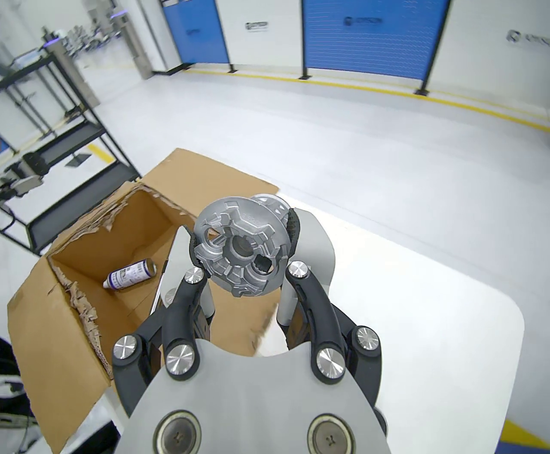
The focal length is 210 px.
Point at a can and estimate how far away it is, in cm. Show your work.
Position in the image: (129, 274)
Endpoints: (103, 286), (154, 265)
Span in the image = √((154 − 103)² + (286 − 265)²) = 55 px
Actual span ≈ 11.5 cm
Depth = focal length × actual span / span in the image = 210 × 11.5 / 55 = 43.9 cm
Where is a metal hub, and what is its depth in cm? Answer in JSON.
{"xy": [243, 253], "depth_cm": 11.5}
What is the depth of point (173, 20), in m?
3.335
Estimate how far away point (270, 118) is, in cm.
224.0
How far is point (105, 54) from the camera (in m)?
3.989
